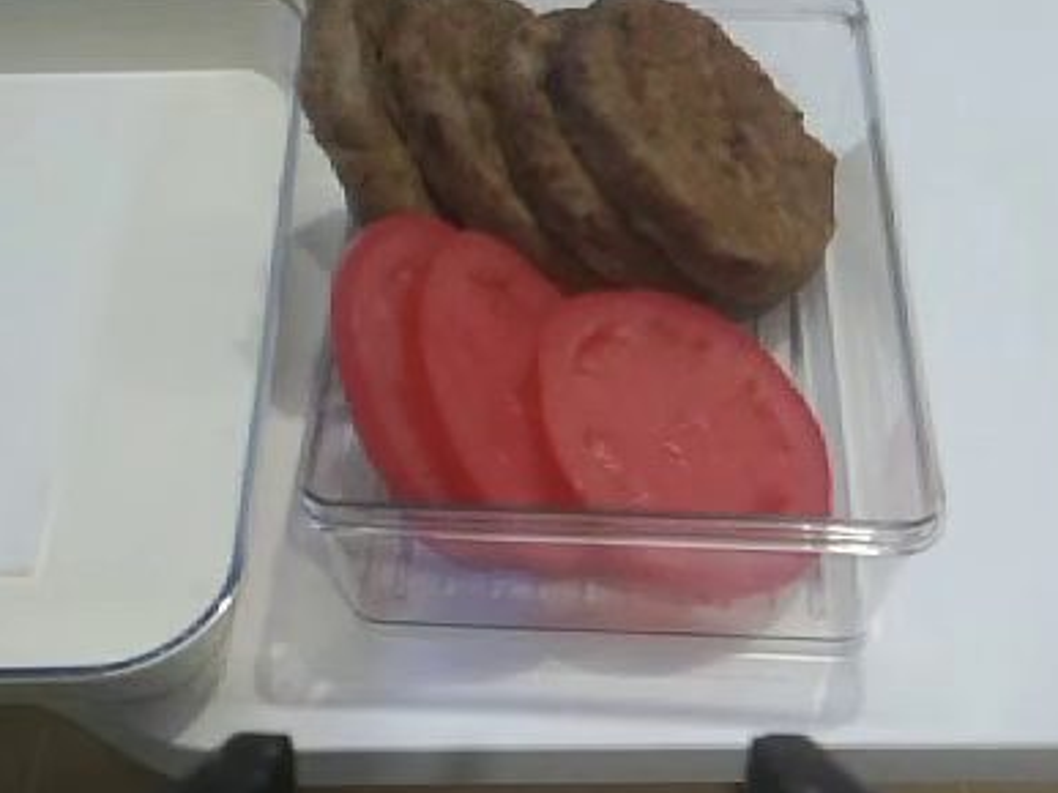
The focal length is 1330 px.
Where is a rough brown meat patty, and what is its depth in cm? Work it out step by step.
Pixel: (684, 132)
Edges: (573, 22), (816, 266)
Span in pixels = √((816 - 573)² + (266 - 22)²) = 344 px
True span ≈ 8.7 cm
Depth = focal length × true span / span in pixels = 1330 × 8.7 / 344 = 33.6 cm
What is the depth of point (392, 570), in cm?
29.7
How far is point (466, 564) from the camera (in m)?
0.291
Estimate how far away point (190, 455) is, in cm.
34.3
